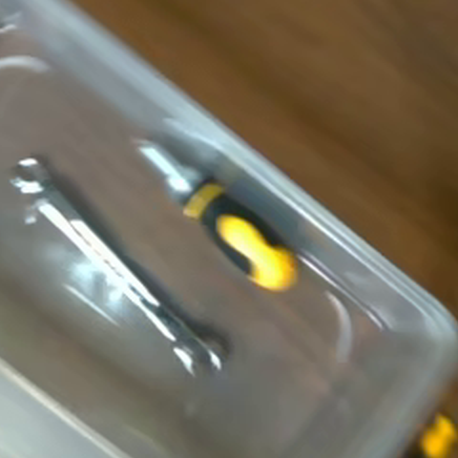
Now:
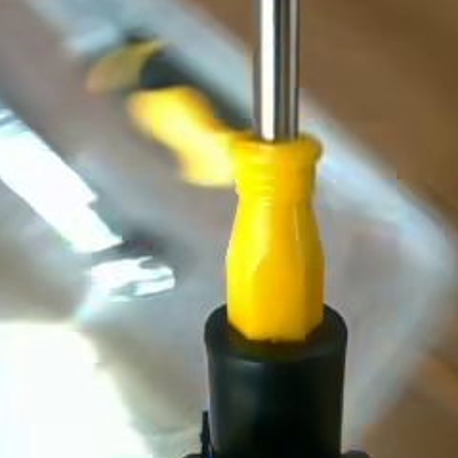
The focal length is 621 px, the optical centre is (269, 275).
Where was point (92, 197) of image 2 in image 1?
[155, 302]
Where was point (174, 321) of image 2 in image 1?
[214, 398]
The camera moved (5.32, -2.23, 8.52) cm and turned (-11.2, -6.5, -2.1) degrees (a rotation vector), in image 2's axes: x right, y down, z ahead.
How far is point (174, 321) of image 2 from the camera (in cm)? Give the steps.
Match in image 1: (214, 398)
Lens distortion: small
With the camera's turn undone = (214, 398) rotated by (11.2, 6.5, 2.1) degrees = (283, 274)
Parallax in x = 283 − 174 = 109 px
Pixels from centre = 283 − 269 = 14 px
Depth = (focal length × move right − pixels from centre × move ahead) ÷ parallax = (621 × 5.32 − 14 × 8.52) ÷ 109 = (3303.72 − 119.28) ÷ 109 = 3184.44 ÷ 109 = 29.2 cm
